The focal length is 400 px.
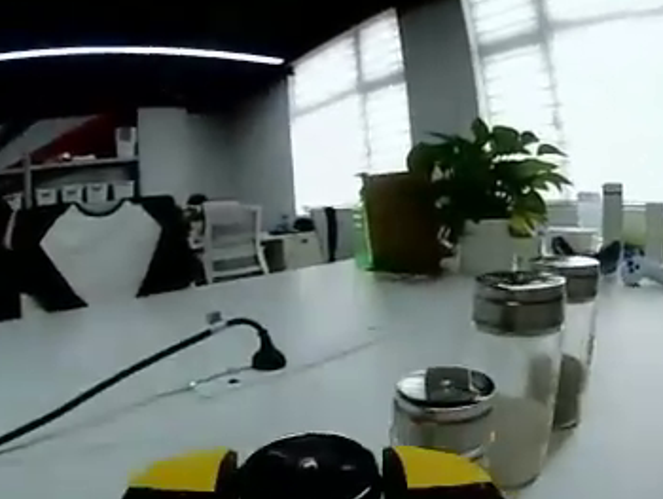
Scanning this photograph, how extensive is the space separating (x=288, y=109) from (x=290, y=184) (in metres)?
0.89

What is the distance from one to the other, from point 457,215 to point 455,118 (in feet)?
6.96

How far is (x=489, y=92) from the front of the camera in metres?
2.49

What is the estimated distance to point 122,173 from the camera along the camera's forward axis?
4369 mm

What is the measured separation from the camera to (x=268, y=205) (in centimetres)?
486.2

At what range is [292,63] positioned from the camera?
423.1cm

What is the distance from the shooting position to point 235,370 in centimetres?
41.2

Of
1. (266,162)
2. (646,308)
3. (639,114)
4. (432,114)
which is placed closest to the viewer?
(646,308)

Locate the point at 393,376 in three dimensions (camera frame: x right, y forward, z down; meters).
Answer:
(0.062, 0.377, 0.125)

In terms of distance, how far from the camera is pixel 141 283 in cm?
90.9

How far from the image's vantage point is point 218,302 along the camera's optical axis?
2.517ft

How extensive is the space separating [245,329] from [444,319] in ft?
0.97

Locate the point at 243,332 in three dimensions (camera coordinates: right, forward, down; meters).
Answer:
(-0.126, 0.552, 0.119)

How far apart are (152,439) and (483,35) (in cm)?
303.2

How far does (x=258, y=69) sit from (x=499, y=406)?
5168 millimetres

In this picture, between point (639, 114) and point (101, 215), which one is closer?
point (101, 215)

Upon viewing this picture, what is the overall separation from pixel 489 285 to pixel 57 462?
318 mm

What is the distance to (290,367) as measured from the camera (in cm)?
41.9

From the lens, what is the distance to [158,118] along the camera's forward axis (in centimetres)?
473.3

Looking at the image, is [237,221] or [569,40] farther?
[237,221]

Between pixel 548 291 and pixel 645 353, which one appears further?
pixel 645 353

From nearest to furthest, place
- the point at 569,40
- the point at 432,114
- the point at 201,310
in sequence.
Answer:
the point at 201,310
the point at 569,40
the point at 432,114

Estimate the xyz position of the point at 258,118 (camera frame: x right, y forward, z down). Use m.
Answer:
(-0.912, 4.835, -1.672)
